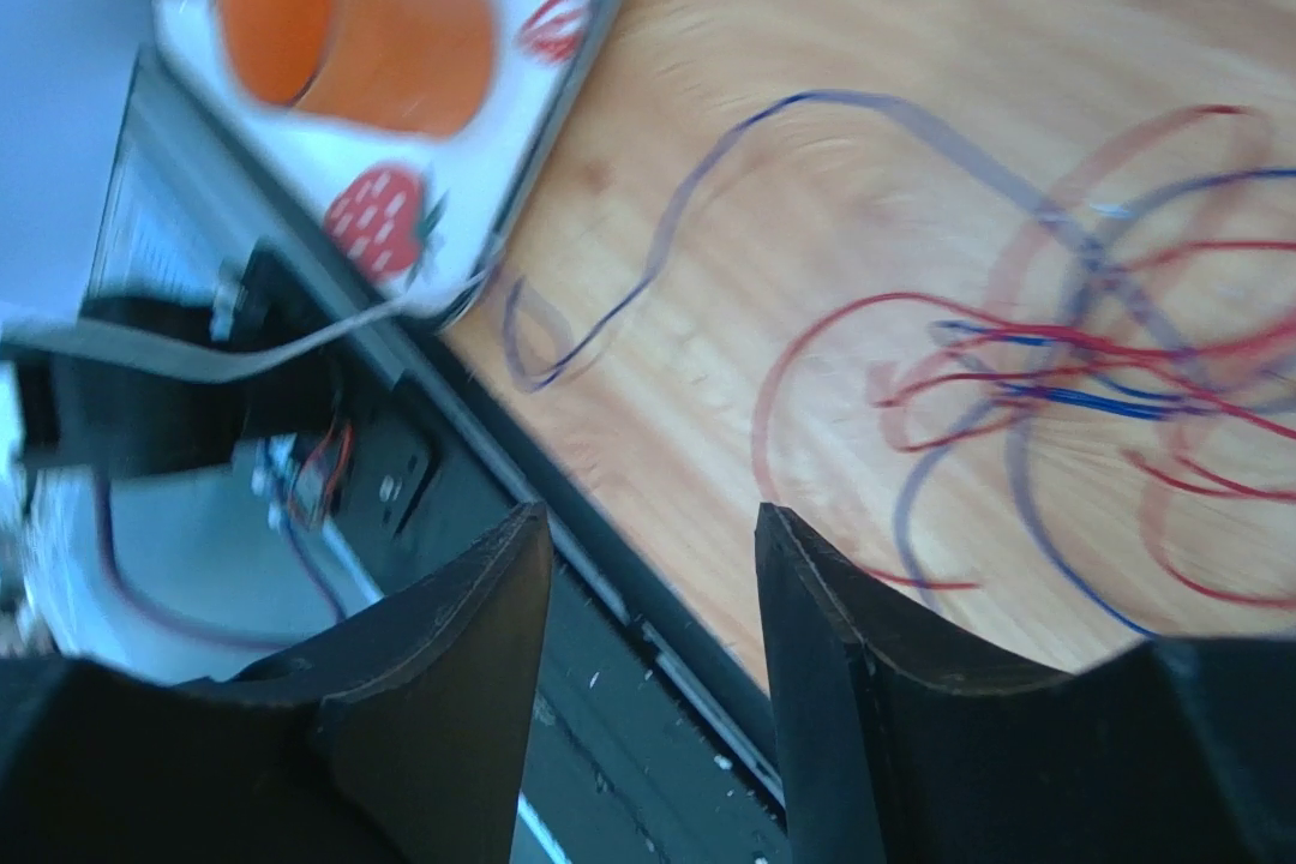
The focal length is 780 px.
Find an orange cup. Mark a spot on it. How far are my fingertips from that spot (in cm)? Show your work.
Where the fingertips would meet: at (649, 518), depth ≈ 14.9 cm
Orange cup: at (377, 64), depth ≈ 30.6 cm
Forward = object depth - fingertip depth = 30.6 - 14.9 = 15.7 cm
Right of the fingertips ≈ -10.9 cm
Down from the fingertips ≈ -16.3 cm
Distance = sqrt(forward^2 + right^2 + down^2) = sqrt(15.7^2 + (-10.9)^2 + (-16.3)^2) = 25.1 cm
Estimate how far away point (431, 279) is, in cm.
38.7
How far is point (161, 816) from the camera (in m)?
0.04
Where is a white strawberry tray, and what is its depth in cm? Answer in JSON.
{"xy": [414, 199], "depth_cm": 39.5}
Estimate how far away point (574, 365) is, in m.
0.35
